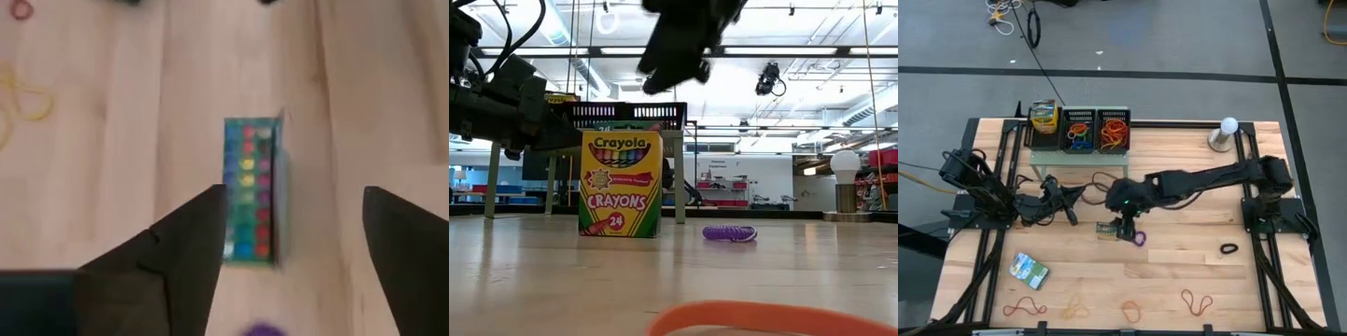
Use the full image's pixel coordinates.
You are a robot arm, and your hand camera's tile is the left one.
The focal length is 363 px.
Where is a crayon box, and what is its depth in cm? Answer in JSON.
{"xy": [252, 190], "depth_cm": 17.0}
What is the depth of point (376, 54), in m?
0.290
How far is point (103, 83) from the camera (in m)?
0.312
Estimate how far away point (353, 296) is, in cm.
24.2
